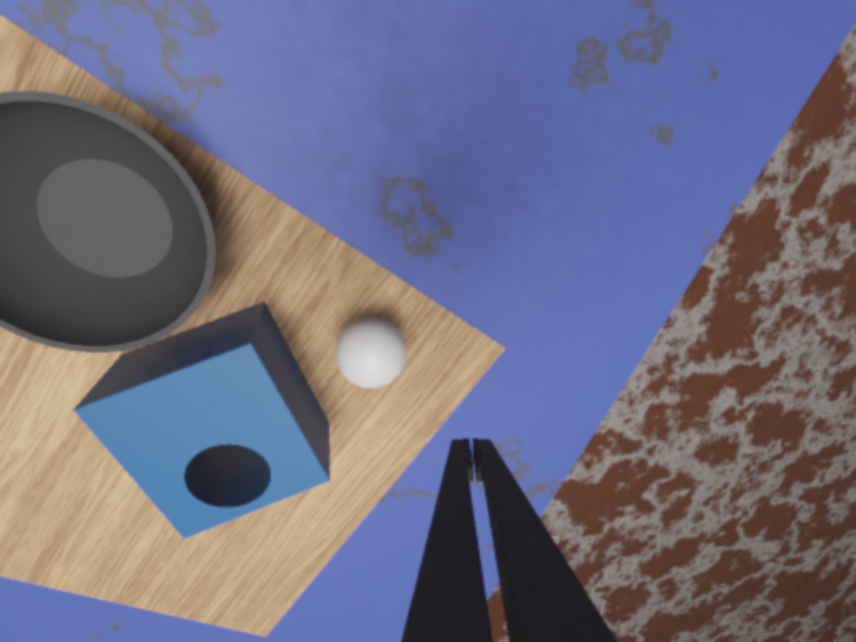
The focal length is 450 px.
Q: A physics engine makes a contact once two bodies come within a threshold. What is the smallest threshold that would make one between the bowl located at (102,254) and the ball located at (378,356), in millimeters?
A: 69 millimeters.
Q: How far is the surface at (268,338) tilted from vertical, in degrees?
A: 0 deg.
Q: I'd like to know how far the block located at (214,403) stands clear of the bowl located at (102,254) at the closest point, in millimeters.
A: 11 millimeters.
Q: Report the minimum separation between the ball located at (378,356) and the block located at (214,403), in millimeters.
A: 25 millimeters.
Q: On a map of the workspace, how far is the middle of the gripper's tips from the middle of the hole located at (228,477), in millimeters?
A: 124 millimeters.
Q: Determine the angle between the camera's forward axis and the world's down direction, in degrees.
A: 27 deg.
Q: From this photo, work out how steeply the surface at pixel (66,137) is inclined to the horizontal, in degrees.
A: 46 deg.
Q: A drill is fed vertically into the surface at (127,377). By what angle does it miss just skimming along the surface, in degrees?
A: 0 deg.
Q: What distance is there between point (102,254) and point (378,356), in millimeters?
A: 143 millimeters.
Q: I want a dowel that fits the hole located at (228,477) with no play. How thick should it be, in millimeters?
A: 41 millimeters.
